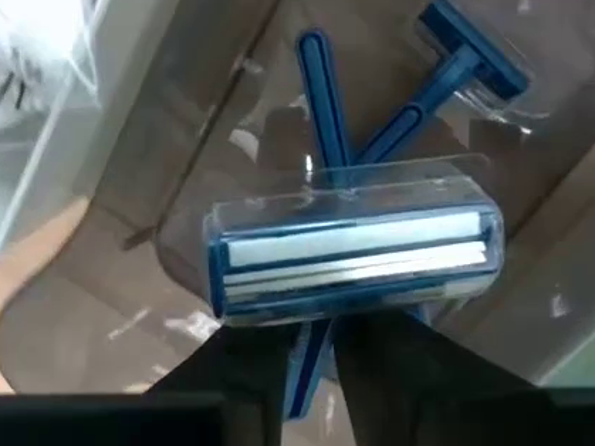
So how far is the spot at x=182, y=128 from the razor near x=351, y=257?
Around 127 mm.
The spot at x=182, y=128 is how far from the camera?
Around 180 mm.
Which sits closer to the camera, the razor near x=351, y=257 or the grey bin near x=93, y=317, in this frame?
The razor.
